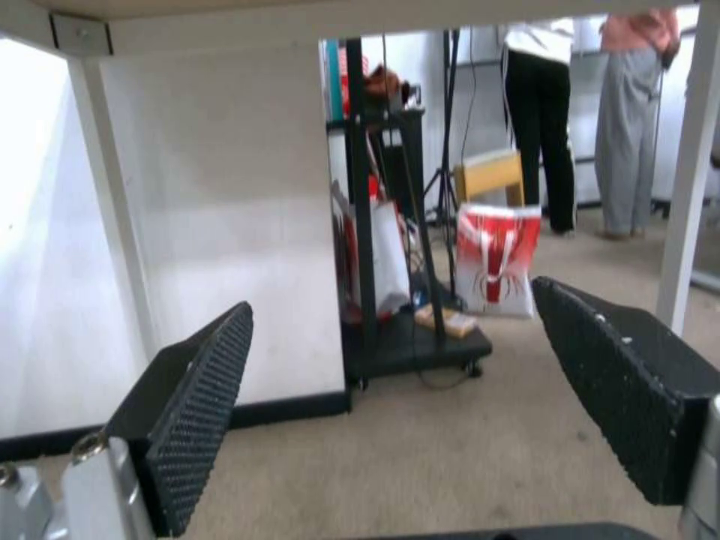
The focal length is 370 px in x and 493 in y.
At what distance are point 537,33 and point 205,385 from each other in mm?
2325

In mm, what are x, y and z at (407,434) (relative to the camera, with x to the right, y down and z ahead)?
(107, 276, 856)

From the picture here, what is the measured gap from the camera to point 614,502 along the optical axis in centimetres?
64.8

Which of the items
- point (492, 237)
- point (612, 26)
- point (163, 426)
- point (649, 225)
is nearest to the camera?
point (163, 426)

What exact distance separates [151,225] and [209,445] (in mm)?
868

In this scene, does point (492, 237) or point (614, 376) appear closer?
point (614, 376)

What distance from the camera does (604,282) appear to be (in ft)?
5.238

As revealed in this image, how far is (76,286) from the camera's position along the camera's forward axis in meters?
0.842

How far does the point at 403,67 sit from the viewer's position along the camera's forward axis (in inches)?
104.82

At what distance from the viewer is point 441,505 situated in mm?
675

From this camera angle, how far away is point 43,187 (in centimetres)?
79.4

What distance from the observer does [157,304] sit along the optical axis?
2.835 ft

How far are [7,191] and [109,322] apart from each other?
0.293 m

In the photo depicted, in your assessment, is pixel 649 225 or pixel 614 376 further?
pixel 649 225

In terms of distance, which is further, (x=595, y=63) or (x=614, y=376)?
(x=595, y=63)

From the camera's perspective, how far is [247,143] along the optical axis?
810 mm

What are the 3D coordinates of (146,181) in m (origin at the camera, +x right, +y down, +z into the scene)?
(-0.481, -0.160, 0.809)

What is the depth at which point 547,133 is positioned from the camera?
2.157 metres

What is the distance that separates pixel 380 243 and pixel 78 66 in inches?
29.64

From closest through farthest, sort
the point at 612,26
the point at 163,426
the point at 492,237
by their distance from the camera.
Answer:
the point at 163,426
the point at 492,237
the point at 612,26

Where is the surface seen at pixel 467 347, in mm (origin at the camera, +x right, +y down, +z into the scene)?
(295, 148, 1024)

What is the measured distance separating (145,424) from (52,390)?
43.36 inches

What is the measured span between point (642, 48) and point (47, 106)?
2.520m
